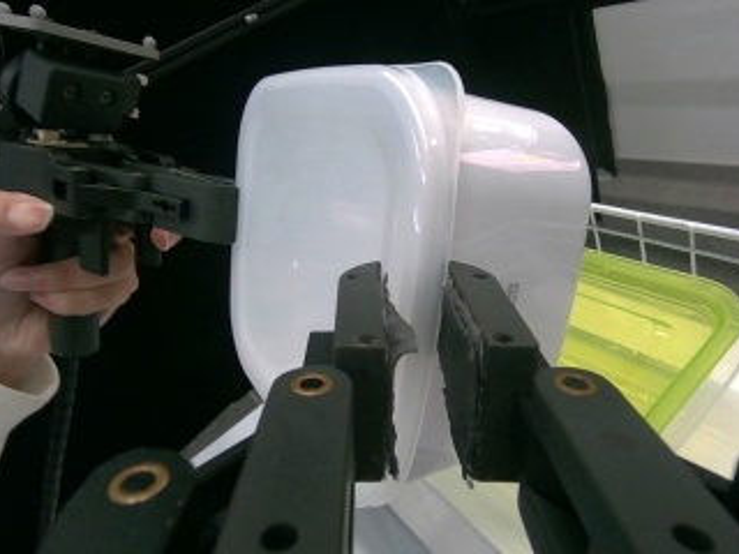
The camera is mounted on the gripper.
How far away from the viewer does the surface at (474, 352) sit? Measure in centimeters.
=> 8.0 cm.
Give me the range from the camera to the surface at (135, 388). Measure in centimeters.
=> 119.8 cm.
is the surface at (49, 218) closer than 51 cm to the camera
=> Yes.
Can you tell me whether the surface at (70, 245) or the surface at (192, 88) is closer to the camera?
=> The surface at (70, 245).
Distance between the surface at (560, 398) and the surface at (199, 105) please
Measure in centimeters.
=> 115.7 cm.
